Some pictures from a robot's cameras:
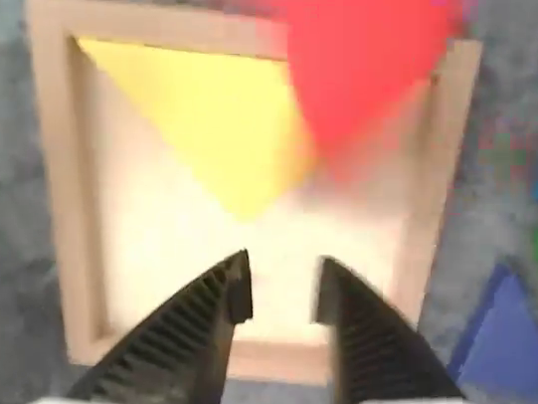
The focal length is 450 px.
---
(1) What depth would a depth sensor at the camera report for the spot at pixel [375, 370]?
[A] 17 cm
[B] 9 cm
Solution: B
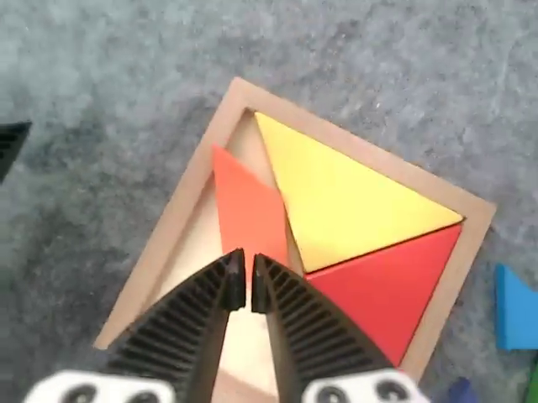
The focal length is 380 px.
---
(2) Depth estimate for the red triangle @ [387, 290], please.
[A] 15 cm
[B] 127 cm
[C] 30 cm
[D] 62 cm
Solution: A
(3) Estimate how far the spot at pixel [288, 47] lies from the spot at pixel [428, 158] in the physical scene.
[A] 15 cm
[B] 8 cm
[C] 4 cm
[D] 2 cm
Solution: B
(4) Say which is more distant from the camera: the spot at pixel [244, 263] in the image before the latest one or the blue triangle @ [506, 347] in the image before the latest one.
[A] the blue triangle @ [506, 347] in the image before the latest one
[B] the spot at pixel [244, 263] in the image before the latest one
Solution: A
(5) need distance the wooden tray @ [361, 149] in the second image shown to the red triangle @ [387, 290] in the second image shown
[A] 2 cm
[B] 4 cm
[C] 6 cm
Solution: C
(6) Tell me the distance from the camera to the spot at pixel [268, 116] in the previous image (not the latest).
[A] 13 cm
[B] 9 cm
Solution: A
